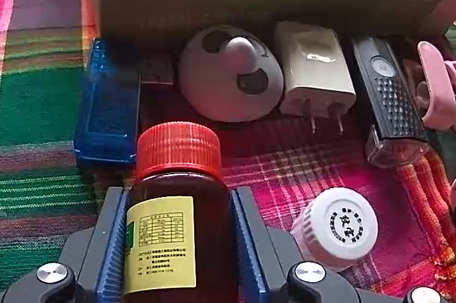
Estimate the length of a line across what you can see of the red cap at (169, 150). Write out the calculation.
Physical size ≈ 2.5 cm
Edges: (136, 152), (219, 149)
Apparent size = √((219 - 136)² + (152 - 149)²) = 83 px
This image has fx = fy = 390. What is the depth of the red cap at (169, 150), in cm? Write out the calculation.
Depth = focal length · physical size / apparent size = 390 · 2.5 / 83 = 11.7 cm
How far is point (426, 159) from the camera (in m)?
0.157
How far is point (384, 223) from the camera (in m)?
0.134
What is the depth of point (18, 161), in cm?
13.3
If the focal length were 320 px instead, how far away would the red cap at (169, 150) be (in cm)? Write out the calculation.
Depth = focal length · physical size / apparent size = 320 · 2.5 / 83 = 9.6 cm
